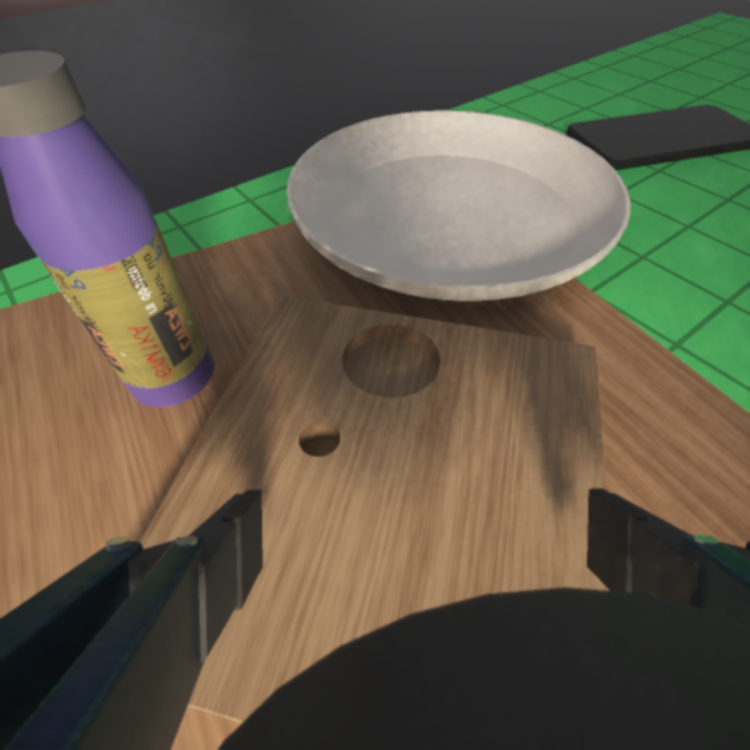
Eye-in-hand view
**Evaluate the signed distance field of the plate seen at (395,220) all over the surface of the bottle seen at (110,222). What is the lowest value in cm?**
8

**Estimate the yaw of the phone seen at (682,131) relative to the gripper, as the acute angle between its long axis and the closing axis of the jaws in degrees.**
15

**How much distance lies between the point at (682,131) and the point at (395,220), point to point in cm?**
28

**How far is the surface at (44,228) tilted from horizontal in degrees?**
73

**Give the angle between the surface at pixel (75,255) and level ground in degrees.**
90

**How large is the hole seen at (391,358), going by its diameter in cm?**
5

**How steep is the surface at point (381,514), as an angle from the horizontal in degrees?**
0

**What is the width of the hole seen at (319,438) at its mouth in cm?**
2

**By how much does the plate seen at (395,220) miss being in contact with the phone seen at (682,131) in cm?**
5

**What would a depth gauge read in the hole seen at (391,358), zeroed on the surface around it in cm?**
1

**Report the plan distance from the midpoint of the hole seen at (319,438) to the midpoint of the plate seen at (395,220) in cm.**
20

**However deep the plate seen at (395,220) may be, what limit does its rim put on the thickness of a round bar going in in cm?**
21

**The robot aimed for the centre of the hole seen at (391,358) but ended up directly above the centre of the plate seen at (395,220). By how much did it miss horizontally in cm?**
15

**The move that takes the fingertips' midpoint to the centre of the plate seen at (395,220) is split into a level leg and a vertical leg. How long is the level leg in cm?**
24

